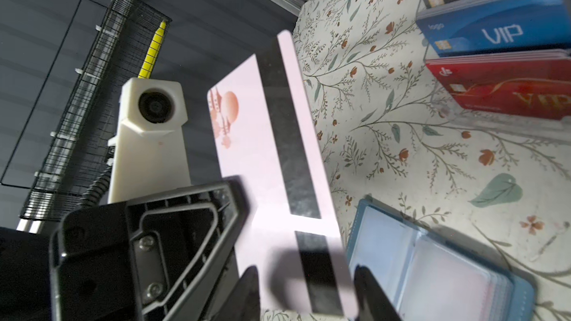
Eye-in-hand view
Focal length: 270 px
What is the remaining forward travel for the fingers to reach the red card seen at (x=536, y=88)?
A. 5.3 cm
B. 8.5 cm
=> B
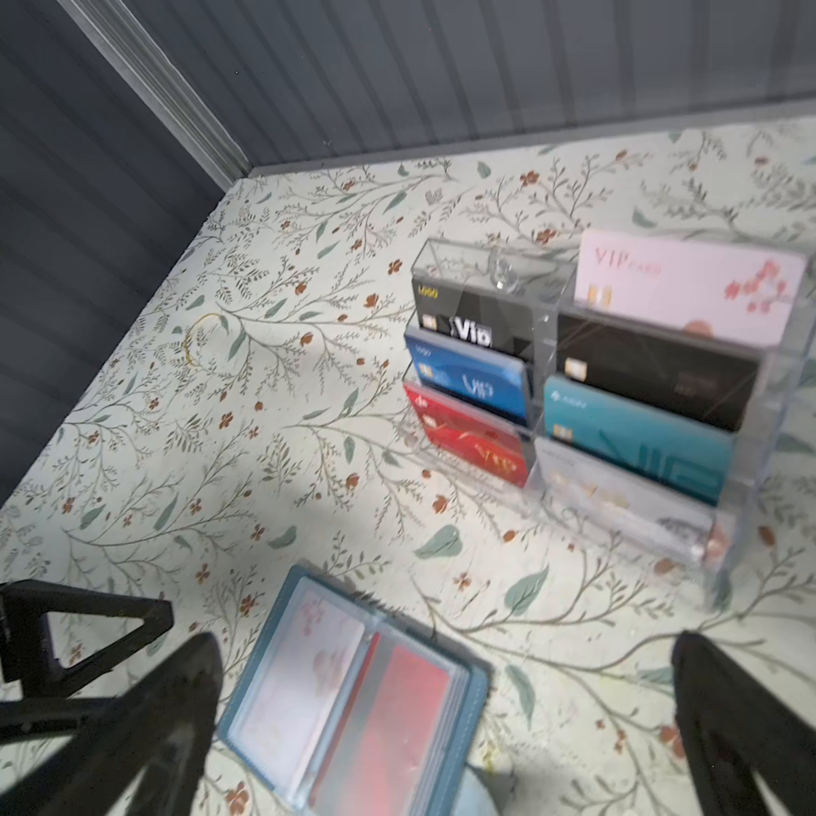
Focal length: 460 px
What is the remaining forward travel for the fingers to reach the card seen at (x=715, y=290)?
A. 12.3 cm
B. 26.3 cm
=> A
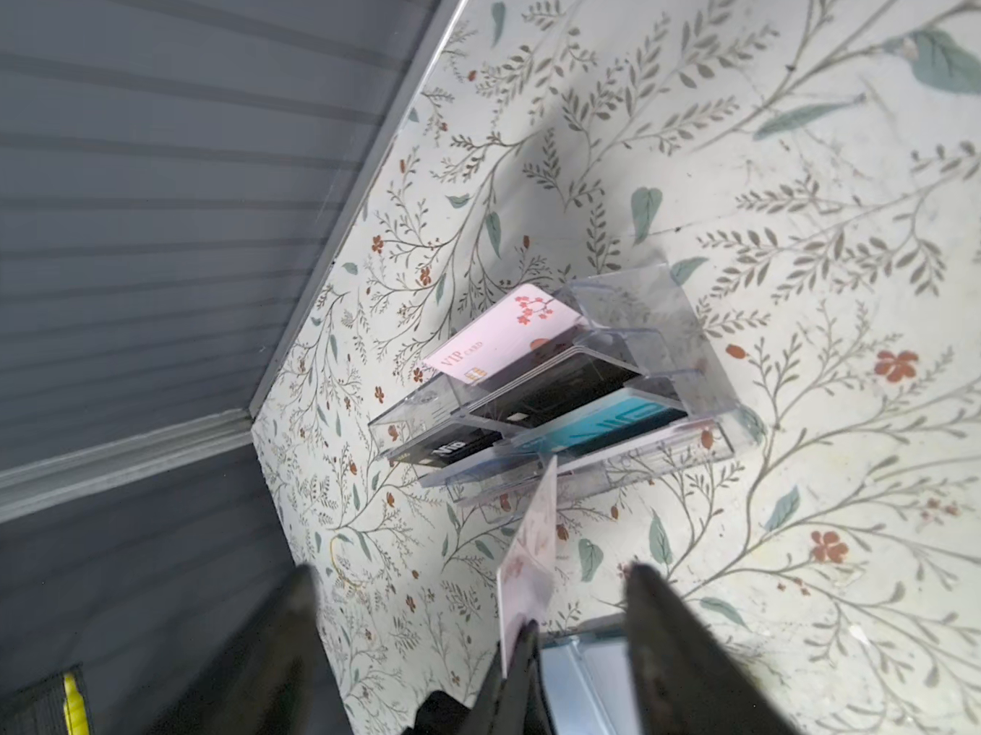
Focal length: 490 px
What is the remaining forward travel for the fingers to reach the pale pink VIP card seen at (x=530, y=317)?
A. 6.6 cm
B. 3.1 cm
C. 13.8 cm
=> C
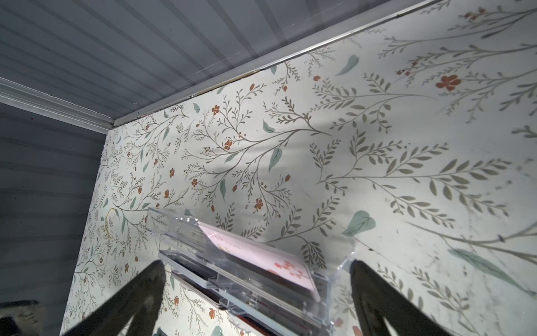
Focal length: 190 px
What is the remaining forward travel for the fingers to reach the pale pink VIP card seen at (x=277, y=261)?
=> 1.5 cm
